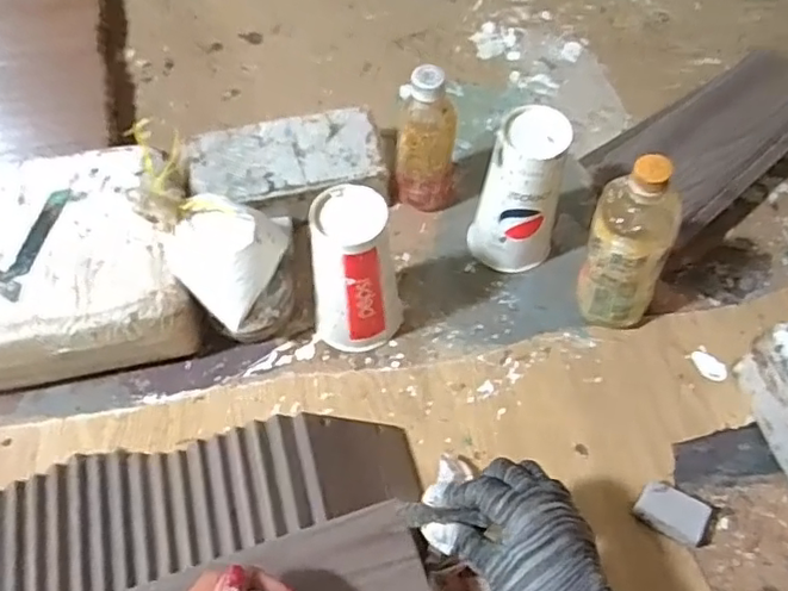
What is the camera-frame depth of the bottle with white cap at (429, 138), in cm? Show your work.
Opposite edges: (430, 64), (422, 211)
Real span parallel to the image plane ≈ 15.2 cm
Span in the image = √((430 − 422)² + (211 − 64)²) = 147 px
Focal length ≈ 680 px
Distance from the camera = focal length × real span ÷ span in the image = 680 × 15.2 ÷ 147 = 70.3 cm
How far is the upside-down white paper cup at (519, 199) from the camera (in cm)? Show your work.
Opposite edges: (537, 104), (502, 272)
Real span parallel to the image plane ≈ 16.9 cm
Span in the image = √((537 − 502)² + (272 − 104)²) = 172 px
Distance from the camera = focal length × real span ÷ span in the image = 680 × 16.9 ÷ 172 = 66.8 cm
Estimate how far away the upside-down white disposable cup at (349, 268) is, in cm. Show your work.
Opposite edges: (349, 183), (361, 351)
Real span parallel to the image plane ≈ 15.6 cm
Span in the image = √((361 − 349)² + (351 − 183)²) = 168 px
Distance from the camera = focal length × real span ÷ span in the image = 680 × 15.6 ÷ 168 = 63.1 cm
